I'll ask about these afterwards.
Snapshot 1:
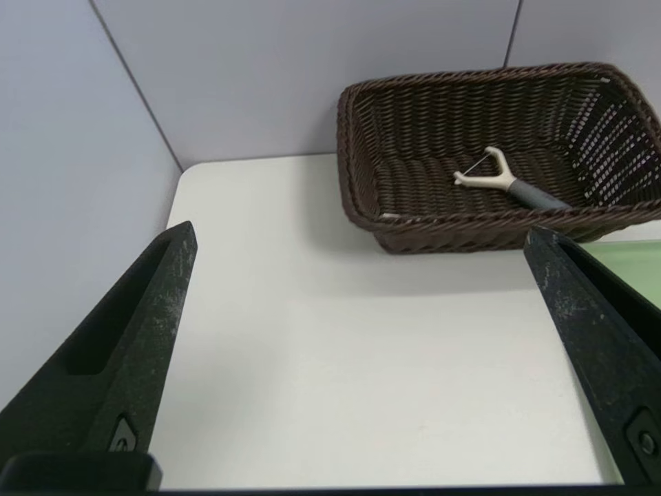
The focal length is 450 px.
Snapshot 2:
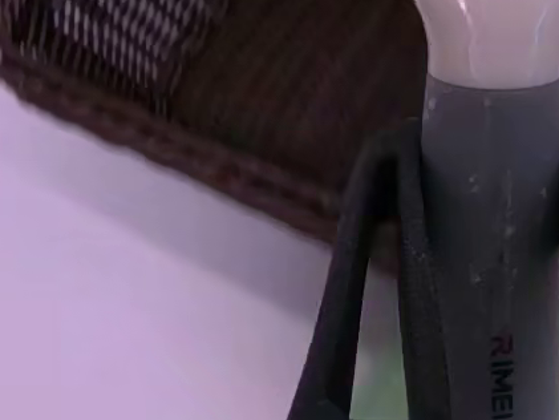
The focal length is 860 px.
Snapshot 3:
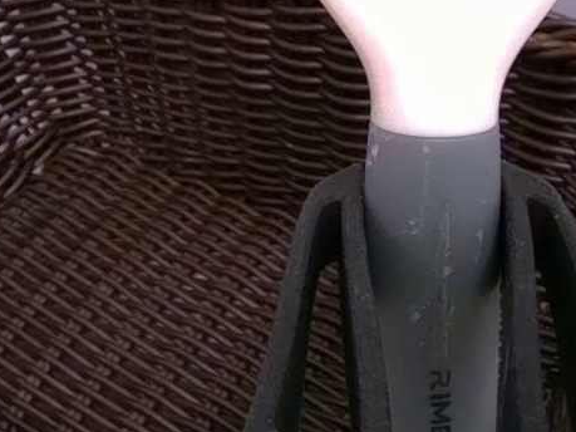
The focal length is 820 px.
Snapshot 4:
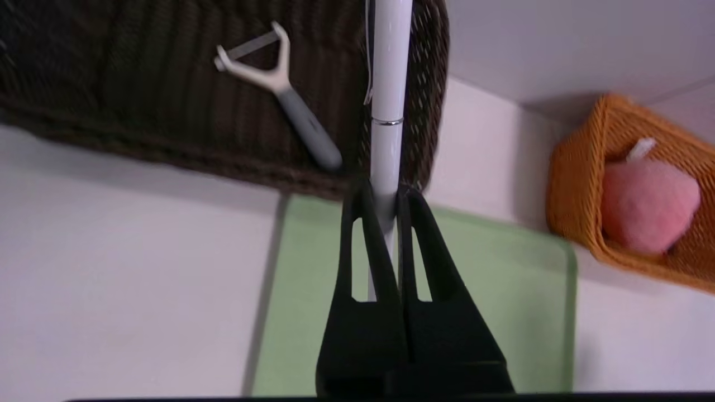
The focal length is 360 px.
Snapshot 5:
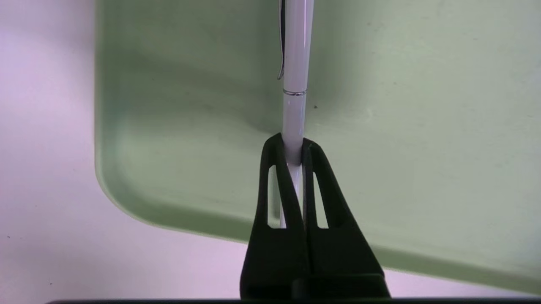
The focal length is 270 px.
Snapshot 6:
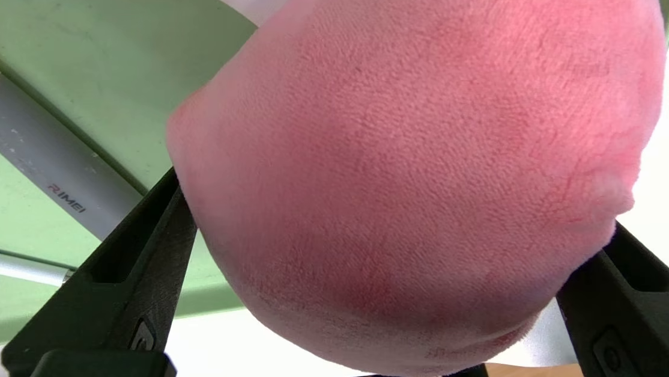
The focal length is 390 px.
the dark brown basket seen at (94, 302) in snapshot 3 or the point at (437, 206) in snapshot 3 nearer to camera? point at (437, 206) in snapshot 3
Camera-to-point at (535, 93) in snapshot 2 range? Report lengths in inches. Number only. 4.0
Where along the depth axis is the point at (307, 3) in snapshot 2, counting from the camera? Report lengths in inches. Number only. 17.6
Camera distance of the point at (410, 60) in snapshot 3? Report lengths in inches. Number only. 4.1
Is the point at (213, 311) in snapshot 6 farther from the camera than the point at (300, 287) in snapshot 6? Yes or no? yes
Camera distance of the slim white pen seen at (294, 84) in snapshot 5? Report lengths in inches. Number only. 4.1
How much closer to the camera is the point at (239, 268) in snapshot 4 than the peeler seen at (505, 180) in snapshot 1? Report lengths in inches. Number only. 6.5
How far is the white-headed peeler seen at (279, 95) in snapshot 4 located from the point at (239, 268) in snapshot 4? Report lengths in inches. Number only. 6.3
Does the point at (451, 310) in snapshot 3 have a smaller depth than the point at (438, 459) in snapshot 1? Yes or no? yes
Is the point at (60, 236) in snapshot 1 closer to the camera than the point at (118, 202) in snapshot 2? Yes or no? yes
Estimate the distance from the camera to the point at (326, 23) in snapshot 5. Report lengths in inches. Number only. 4.1
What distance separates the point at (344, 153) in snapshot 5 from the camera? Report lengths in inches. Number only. 5.4
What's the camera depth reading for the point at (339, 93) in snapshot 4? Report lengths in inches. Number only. 14.3
